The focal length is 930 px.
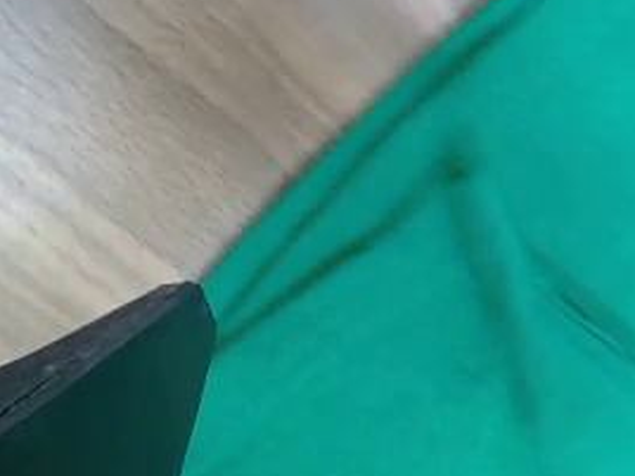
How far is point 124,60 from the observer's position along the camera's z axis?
0.646 feet

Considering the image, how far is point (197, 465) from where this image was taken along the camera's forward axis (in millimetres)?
229

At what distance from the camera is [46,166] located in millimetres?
202

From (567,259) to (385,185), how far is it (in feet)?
0.164

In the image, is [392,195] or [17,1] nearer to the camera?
[17,1]

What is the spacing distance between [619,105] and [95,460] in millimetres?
145

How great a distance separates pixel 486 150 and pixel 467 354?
51 millimetres

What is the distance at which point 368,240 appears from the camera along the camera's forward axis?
214mm

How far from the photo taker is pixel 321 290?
21.7cm

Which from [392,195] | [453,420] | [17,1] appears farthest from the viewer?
[453,420]

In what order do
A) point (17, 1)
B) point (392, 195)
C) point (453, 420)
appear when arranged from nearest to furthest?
point (17, 1) < point (392, 195) < point (453, 420)

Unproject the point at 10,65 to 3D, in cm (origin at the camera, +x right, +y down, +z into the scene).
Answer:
(-5.9, -3.4, 19.5)

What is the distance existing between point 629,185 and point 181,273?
10.6 cm

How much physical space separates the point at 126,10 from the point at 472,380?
117 mm

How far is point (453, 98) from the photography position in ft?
0.674

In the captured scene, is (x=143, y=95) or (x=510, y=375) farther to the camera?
(x=510, y=375)

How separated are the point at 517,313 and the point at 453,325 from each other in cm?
1.6

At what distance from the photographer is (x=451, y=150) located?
0.210 metres

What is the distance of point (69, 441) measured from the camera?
0.367 feet

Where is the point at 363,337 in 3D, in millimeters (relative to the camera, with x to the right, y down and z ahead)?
(11, 23, 222)

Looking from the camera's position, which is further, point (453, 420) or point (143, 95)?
point (453, 420)

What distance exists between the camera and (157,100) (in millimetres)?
200

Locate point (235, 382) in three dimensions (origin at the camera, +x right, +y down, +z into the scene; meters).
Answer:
(-0.018, 0.033, 0.223)
